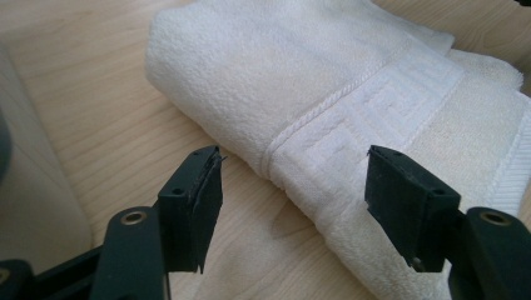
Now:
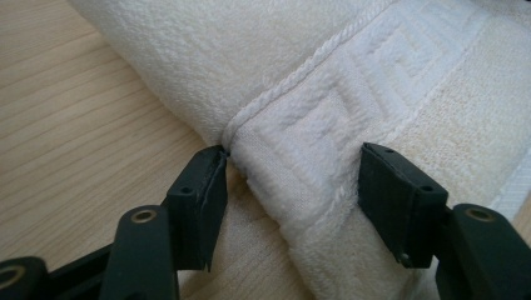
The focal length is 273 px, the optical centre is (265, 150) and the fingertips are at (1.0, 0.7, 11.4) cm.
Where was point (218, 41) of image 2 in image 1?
[254, 96]
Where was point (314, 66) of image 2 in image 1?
[325, 109]
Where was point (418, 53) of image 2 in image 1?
[407, 99]
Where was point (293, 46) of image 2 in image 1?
[308, 95]
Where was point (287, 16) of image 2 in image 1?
[303, 78]
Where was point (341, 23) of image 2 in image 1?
[341, 83]
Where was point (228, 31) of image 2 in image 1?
[261, 89]
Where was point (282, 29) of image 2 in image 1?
[299, 85]
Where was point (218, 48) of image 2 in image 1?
[255, 100]
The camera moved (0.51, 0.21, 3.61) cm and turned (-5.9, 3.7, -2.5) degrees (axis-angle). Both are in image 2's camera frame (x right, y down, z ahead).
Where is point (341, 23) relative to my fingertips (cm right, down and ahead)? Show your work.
Same point in image 1: (341, 83)
Lens distortion: small
Without the rotation = (341, 83) rotated by (5.9, -3.7, 2.5) degrees = (328, 57)
Disparity in y = 57 - 23 = 34 px
Pixels from centre = 57 - 150 = -93 px
Depth = (focal length × move down - pixels from centre × move ahead) / disparity = (273 × 0.21 - (-93) × 3.61) / 34 = (57.33 - (-335.73)) / 34 = 393.06 / 34 = 11.6 cm
Right of the camera = (x - centre x) × depth / focal length = (341 - 265) × 11.6 / 273 = 3.2 cm
Down from the camera = (y - centre y) × depth / focal length = (23 - 150) × 11.6 / 273 = -5.4 cm
From the fingertips = (right, down, depth) - fingertips = (3.2, -5.4, 11.6) - (1.0, 0.7, 11.4) = (2.2, -6.1, 0.2) cm
If I closed now, would that point be between the fingertips? no
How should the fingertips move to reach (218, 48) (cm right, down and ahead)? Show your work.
Same point in image 1: (255, 100)
Lens distortion: small
Without the rotation = (255, 100) rotated by (5.9, -3.7, 2.5) degrees = (240, 69)
Disparity in x = 240 - 218 = 22 px
Pixels from centre = 240 - 265 = -25 px
Depth = (focal length × move right - pixels from centre × move ahead) / disparity = (273 × 0.51 - (-25) × 3.61) / 22 = (139.23 - (-90.25)) / 22 = 229.48 / 22 = 10.4 cm
Right of the camera = (x - centre x) × depth / focal length = (218 - 265) × 10.4 / 273 = -1.8 cm
Down from the camera = (y - centre y) × depth / focal length = (48 - 150) × 10.4 / 273 = -3.9 cm
From the fingertips = (right, down, depth) - fingertips = (-1.8, -3.9, 10.4) - (1.0, 0.7, 11.4) = (-2.8, -4.6, -1.0) cm
If I closed now, would that point be between the fingertips? no
